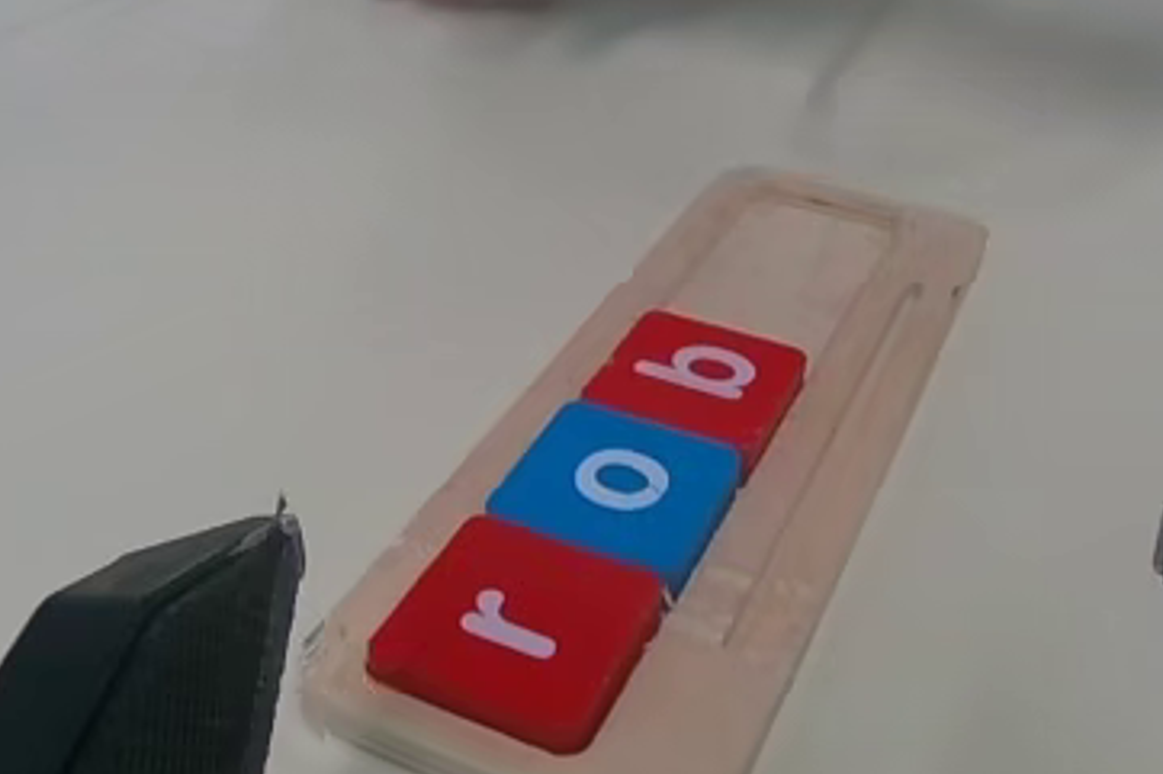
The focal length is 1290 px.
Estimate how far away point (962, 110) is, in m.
0.328
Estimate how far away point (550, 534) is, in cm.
18.3
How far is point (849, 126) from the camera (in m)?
0.318
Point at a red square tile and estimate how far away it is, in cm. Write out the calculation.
Pixel: (522, 631)
Edges: (416, 588), (627, 673)
Apparent size = √((627 - 416)² + (673 - 588)²) = 227 px
Physical size ≈ 3.1 cm
Distance from the camera = focal length · physical size / apparent size = 1290 · 3.1 / 227 = 17.6 cm
